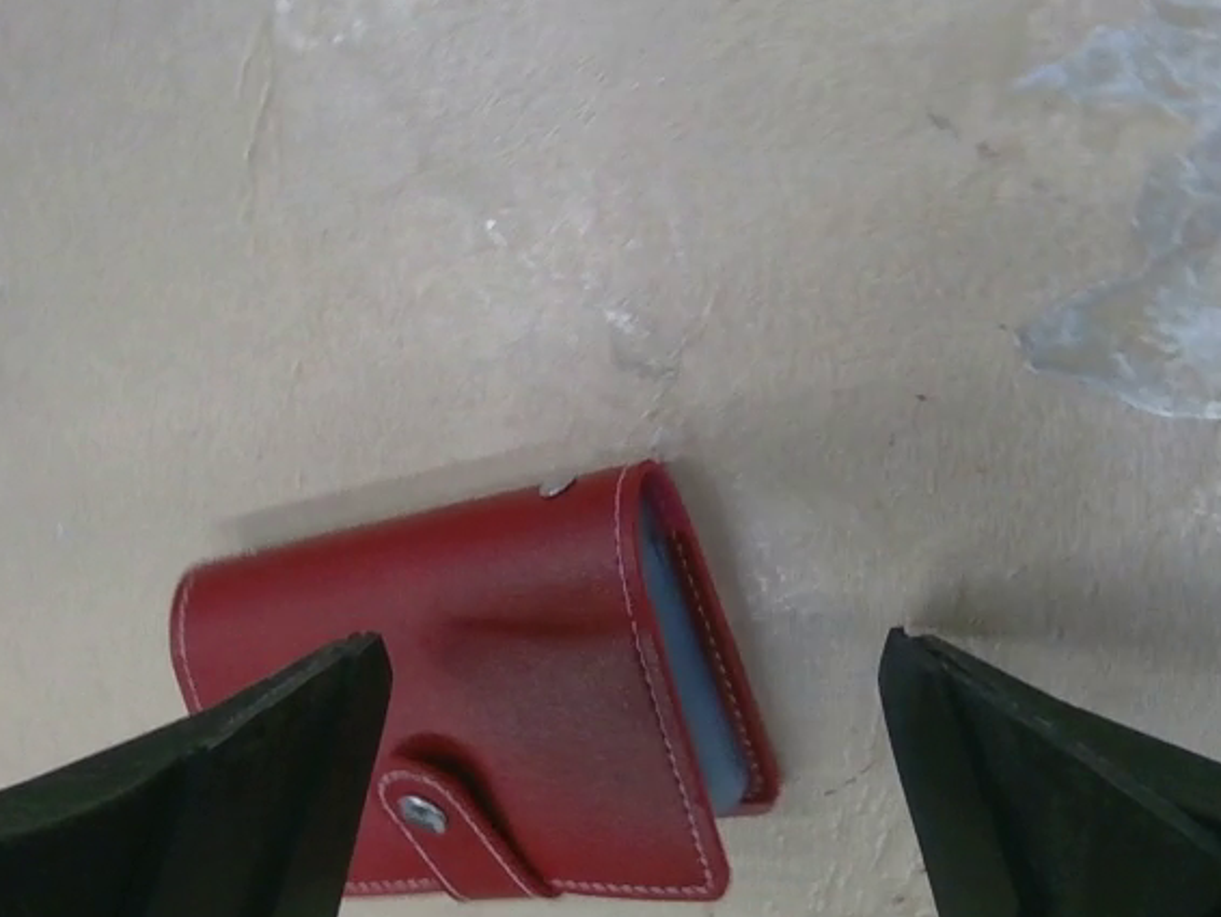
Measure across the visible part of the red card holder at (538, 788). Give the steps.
Physical span ≈ 7.6 cm
Opposite edges: (427, 511), (517, 896)
Span in the image = √((517 − 427)² + (896 − 511)²) = 395 px
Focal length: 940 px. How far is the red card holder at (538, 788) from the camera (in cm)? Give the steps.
Distance from the camera = focal length × physical span ÷ span in the image = 940 × 7.6 ÷ 395 = 18.1 cm
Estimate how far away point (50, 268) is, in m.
0.20
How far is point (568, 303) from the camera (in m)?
0.16
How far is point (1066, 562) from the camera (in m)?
0.15
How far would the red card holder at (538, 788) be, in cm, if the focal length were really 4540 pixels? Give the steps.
Distance from the camera = focal length × physical span ÷ span in the image = 4540 × 7.6 ÷ 395 = 87.4 cm
